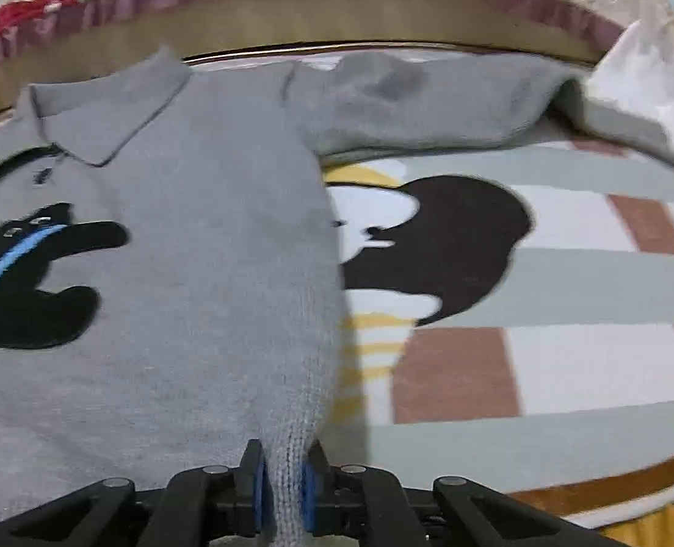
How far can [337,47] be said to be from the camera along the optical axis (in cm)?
53.6

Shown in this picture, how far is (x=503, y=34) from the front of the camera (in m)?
0.491

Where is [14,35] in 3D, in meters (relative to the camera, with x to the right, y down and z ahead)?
(-0.453, -0.384, 0.481)

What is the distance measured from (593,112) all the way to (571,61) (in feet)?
0.581

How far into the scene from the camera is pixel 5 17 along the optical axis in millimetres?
456

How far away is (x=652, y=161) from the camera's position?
37.9 centimetres

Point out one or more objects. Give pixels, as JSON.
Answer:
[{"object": "patterned blanket", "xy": [591, 316]}, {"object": "grey polo sweater", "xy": [140, 266]}]

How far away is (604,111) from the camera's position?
0.379m

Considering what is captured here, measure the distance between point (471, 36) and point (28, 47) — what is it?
2.008 feet

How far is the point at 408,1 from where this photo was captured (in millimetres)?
482

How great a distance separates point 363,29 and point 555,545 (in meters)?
0.579

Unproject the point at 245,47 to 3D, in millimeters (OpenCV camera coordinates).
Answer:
(-111, -303, 542)

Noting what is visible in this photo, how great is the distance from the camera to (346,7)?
496mm

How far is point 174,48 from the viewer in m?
0.538

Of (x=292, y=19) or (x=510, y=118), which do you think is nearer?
(x=510, y=118)

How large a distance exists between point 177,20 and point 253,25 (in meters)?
0.099
